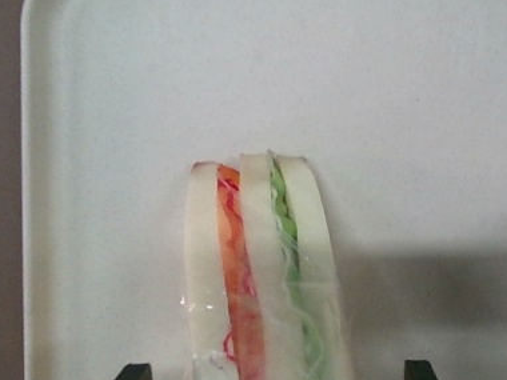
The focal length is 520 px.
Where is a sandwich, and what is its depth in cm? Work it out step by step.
Location: (271, 327)
Endpoints: (186, 334), (345, 323)
Size in the image = √((345 − 186)² + (334 − 323)²) = 159 px
Actual size ≈ 4.8 cm
Depth = focal length × actual size / size in the image = 520 × 4.8 / 159 = 15.7 cm
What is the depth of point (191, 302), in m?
0.158
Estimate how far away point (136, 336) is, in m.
0.214
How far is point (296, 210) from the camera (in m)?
0.171
